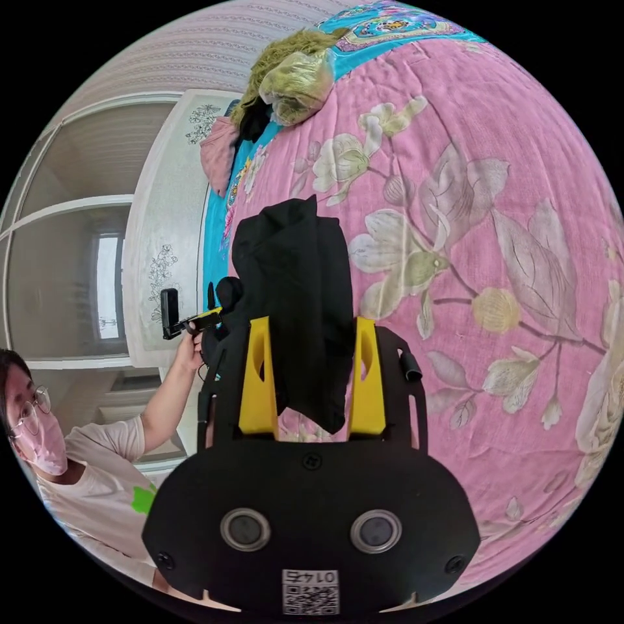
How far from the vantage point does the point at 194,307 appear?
987 mm

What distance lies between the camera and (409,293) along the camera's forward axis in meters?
0.146

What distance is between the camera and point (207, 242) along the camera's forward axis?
0.923 metres

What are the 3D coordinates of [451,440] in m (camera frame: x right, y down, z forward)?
(0.128, 0.110, 0.113)

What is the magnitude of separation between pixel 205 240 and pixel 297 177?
94.7 cm

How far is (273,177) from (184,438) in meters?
1.931

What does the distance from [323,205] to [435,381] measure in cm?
23.3

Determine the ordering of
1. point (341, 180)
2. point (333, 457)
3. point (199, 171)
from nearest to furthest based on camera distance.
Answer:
point (333, 457)
point (341, 180)
point (199, 171)

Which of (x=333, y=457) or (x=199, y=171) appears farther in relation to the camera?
(x=199, y=171)

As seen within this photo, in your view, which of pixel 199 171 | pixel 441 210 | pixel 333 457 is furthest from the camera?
pixel 199 171

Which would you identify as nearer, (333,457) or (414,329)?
(333,457)

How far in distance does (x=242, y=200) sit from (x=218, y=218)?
448 millimetres

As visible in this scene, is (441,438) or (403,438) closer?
(403,438)

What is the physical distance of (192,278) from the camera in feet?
3.109

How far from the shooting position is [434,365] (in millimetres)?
133

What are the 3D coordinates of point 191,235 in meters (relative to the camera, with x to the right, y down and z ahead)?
(-0.711, -0.496, 0.896)

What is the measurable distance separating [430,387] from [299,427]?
0.750 ft

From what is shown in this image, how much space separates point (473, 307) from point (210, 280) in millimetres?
1061

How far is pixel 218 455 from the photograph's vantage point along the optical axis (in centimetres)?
4.4

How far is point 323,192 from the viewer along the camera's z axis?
206mm

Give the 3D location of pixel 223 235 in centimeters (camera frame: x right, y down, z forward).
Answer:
(-38.0, -36.2, 70.2)

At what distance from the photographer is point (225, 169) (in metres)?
0.630

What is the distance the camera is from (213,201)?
2.865ft
